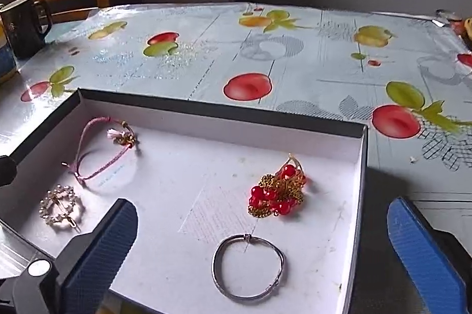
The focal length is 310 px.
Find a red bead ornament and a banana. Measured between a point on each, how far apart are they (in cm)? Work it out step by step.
Red bead ornament: at (278, 192), depth ~ 21.9 cm
Banana: at (470, 25), depth ~ 90.8 cm
Difference across the image ~ 84.3 cm
Depth difference = 90.8 - 21.9 = 68.9 cm
Straight-line distance = sqrt(difference across the image**2 + depth difference**2) = sqrt(84.3**2 + 68.9**2) = 108.9 cm
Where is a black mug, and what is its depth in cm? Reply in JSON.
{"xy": [24, 31], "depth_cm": 47.9}
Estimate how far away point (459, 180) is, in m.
0.224
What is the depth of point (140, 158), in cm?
26.7
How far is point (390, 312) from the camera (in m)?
0.150
